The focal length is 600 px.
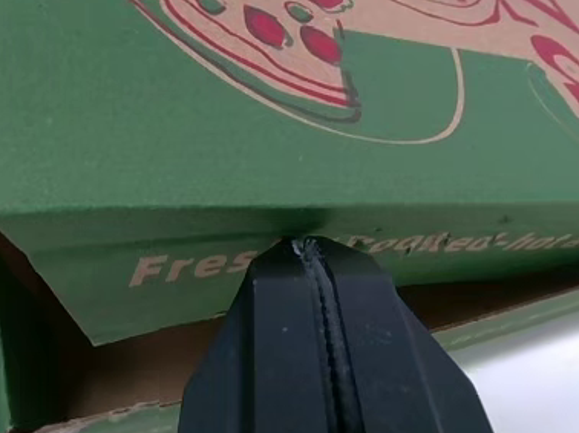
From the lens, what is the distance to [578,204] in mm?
127

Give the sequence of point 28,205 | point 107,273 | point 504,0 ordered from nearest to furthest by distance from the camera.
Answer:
point 28,205
point 107,273
point 504,0

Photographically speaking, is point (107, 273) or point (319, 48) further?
point (319, 48)

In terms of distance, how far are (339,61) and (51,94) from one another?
0.192 feet

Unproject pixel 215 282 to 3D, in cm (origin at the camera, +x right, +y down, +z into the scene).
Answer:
(-1.3, 1.2, 10.6)

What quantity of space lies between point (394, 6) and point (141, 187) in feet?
0.303

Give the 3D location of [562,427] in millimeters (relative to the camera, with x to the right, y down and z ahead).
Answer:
(78, 61, 177)

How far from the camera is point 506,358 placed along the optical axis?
7.32 inches

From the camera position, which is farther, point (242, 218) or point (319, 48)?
point (319, 48)

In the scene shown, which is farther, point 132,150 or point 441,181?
point 441,181

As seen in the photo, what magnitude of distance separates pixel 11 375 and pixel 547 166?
12.6 cm

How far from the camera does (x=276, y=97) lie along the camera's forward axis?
0.101 m

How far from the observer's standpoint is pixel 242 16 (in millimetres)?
112

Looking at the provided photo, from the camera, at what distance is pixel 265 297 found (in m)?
0.078

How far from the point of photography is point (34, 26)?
0.277 feet

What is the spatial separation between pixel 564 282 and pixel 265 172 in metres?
0.138

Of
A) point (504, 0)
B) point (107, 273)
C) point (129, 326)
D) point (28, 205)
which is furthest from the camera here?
point (504, 0)

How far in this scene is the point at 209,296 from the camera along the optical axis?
0.112 metres

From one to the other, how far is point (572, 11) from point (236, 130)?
0.154 m

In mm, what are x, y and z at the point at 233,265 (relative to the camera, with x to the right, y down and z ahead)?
(-10, 8, 102)

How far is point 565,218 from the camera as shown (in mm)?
133

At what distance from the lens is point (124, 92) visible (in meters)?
0.085

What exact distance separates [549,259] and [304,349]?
119mm
